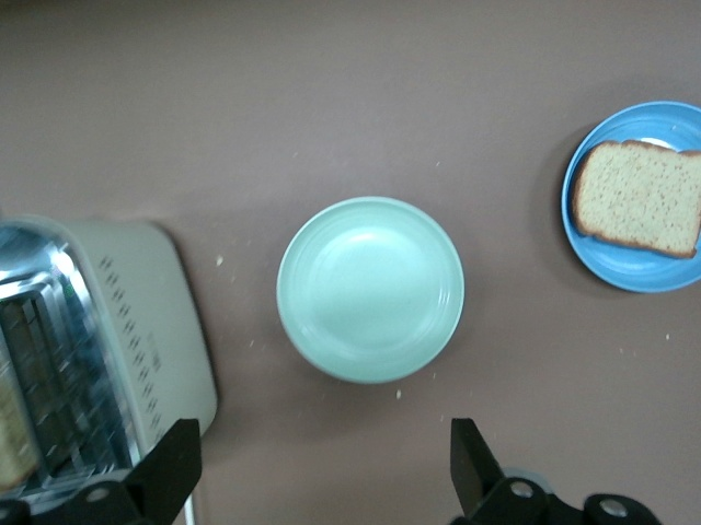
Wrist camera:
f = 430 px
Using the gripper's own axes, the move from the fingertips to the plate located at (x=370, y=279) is 2.8 centimetres to the right, 2.2 centimetres up and 30.9 centimetres forward.
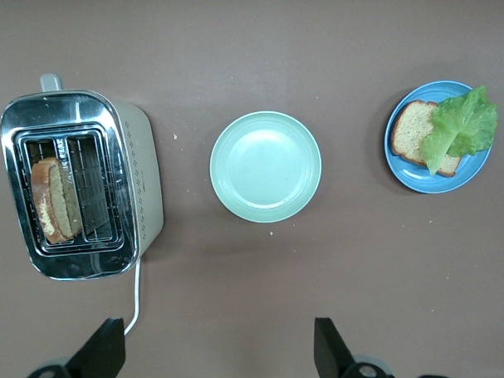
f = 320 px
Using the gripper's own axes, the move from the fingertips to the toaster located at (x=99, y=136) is 16.7 centimetres to the left, 12.4 centimetres up and 24.7 centimetres forward.
